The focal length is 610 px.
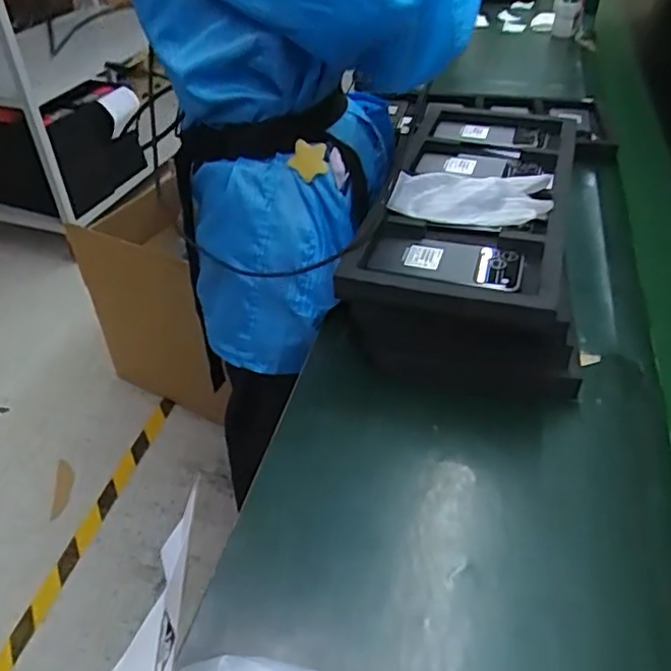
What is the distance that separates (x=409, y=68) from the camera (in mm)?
634

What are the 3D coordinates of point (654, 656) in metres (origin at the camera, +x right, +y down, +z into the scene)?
(0.251, 0.252, 0.479)

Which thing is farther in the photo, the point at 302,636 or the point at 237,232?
the point at 237,232

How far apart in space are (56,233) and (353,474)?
6.131ft

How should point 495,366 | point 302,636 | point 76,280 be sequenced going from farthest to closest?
point 76,280 > point 495,366 > point 302,636

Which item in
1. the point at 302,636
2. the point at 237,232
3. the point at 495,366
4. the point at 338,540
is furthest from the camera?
the point at 237,232

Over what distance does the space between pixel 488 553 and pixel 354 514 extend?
121mm

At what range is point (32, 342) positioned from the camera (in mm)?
1860

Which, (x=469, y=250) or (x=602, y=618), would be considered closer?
(x=602, y=618)

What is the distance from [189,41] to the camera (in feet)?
1.842

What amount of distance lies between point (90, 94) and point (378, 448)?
200.3 cm

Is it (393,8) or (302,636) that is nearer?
(302,636)

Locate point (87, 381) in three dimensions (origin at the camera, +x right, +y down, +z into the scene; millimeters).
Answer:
(-686, 128, 1687)

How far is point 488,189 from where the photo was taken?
0.707 meters

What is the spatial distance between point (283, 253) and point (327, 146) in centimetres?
13.3

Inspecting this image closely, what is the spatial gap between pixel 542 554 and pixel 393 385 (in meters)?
0.219

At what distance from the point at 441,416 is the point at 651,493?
20.8cm

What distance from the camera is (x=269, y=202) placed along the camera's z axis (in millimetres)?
684

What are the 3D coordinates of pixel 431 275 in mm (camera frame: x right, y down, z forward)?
(99, -62, 627)

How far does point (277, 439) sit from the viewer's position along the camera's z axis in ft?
2.000

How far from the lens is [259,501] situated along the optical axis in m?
0.560

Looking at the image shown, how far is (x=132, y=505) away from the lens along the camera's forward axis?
1.414 m

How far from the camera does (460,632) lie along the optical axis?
47.8 centimetres
